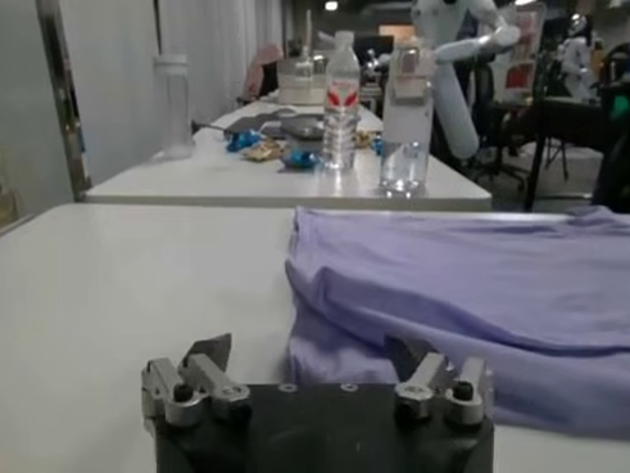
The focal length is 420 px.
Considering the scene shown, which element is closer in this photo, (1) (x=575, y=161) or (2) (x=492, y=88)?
(2) (x=492, y=88)

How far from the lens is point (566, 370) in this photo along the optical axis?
24.0cm

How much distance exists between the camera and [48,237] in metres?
0.429

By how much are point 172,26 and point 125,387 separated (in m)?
3.297

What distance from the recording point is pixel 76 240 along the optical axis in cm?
42.1

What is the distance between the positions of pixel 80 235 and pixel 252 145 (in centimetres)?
48.5

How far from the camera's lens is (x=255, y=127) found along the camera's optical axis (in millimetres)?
1185

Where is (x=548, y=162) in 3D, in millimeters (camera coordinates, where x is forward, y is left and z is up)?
(4259, -2250, 711)

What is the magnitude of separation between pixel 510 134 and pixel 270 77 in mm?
2660

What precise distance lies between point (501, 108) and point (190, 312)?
151.66 inches

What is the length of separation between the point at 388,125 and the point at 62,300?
46.9 centimetres

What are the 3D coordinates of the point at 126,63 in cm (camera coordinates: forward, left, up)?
(226.8, 104.2, 95.2)

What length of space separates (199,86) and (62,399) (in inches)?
148.35

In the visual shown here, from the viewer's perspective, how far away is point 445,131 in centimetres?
217.3

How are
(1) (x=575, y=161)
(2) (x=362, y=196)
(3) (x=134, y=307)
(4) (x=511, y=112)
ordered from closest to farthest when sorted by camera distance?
(3) (x=134, y=307), (2) (x=362, y=196), (4) (x=511, y=112), (1) (x=575, y=161)

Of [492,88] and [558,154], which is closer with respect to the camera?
[492,88]

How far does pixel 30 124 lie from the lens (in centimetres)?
68.7

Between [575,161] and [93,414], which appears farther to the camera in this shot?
[575,161]

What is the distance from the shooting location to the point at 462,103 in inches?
83.53

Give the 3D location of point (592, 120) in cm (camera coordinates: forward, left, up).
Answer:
(229.8, -143.1, 60.0)

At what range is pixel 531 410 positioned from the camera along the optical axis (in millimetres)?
225

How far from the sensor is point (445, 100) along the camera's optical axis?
2090 millimetres

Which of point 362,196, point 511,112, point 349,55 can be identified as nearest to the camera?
point 362,196
